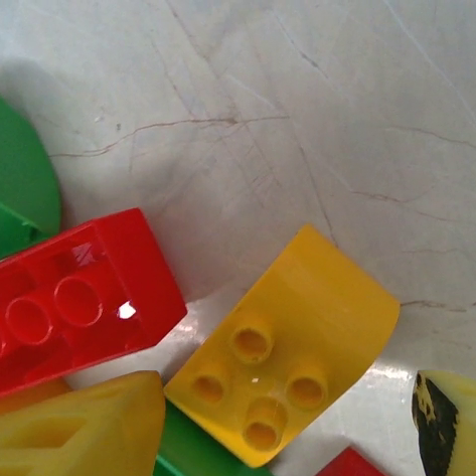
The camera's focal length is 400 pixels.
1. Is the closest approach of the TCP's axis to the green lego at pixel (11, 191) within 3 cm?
No
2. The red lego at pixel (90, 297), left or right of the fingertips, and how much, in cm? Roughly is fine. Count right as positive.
-5
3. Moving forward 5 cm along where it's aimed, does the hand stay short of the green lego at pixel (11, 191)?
No
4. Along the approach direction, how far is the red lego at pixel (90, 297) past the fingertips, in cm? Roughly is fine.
1
